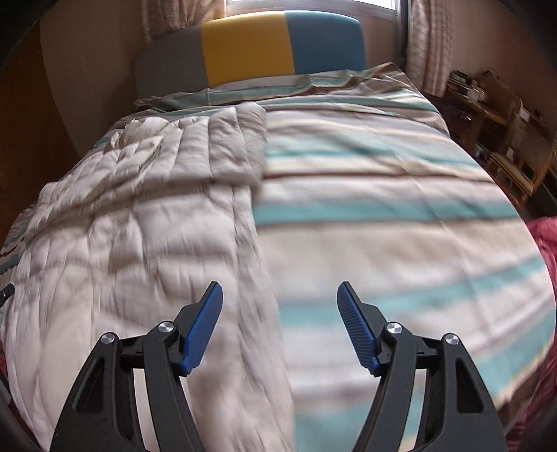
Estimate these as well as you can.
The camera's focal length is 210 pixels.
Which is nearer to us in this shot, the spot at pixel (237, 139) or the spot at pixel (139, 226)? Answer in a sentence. From the camera's viewpoint, the closer of the spot at pixel (237, 139) and the spot at pixel (139, 226) is the spot at pixel (139, 226).
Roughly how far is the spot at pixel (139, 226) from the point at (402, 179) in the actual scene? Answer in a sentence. A string stretched from the spot at pixel (139, 226) to the point at (402, 179) would measure 30.9 centimeters.
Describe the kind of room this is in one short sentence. It is a bedroom with a window and curtains behind the bed.
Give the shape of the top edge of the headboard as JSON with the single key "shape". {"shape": "curved"}
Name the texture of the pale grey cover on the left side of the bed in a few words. quilted and puffy
